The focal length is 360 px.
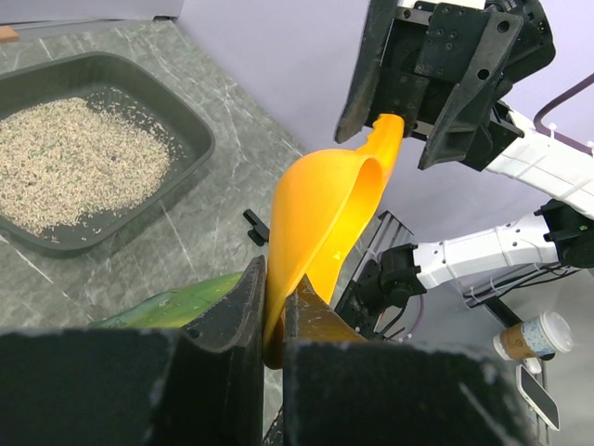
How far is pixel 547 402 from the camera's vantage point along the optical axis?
85.7 centimetres

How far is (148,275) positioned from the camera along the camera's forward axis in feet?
1.67

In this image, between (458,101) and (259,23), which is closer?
(458,101)

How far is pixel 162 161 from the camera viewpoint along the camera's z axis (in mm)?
622

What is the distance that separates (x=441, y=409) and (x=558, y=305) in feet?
3.72

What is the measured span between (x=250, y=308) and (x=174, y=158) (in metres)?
0.60

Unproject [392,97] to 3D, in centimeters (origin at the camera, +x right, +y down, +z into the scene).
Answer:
(7.9, -10.6, 29.9)

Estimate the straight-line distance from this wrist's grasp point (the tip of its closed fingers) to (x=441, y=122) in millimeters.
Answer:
158

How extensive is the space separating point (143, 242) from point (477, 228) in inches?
28.21

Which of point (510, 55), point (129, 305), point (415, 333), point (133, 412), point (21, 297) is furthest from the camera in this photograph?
point (415, 333)

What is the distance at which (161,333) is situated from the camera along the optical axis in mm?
35

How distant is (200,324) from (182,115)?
24.95 inches

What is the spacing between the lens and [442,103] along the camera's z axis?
0.974 ft

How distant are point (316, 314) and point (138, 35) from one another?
0.87 m

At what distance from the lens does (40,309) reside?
418mm

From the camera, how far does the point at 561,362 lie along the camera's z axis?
946 millimetres

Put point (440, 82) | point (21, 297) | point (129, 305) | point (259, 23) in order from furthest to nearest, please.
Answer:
point (259, 23) > point (129, 305) > point (21, 297) > point (440, 82)

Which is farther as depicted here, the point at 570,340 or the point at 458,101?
the point at 570,340

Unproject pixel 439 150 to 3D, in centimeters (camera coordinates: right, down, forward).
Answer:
(9.7, -5.0, 24.4)

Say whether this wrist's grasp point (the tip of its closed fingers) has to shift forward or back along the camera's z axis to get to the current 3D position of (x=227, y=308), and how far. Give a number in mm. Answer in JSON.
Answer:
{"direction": "back", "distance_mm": 55}

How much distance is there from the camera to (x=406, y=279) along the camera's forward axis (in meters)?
0.60

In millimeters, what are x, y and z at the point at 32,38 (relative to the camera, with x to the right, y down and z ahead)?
(-455, -322, 620)

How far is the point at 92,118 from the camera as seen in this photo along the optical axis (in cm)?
59.0

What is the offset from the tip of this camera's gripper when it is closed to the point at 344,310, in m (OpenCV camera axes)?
(0.096, 0.138, 0.515)

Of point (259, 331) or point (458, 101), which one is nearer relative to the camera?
point (259, 331)

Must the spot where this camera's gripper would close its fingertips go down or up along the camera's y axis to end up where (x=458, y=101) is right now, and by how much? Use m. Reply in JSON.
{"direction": "up", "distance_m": 0.100}

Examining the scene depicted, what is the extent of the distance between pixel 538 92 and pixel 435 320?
49.2 cm
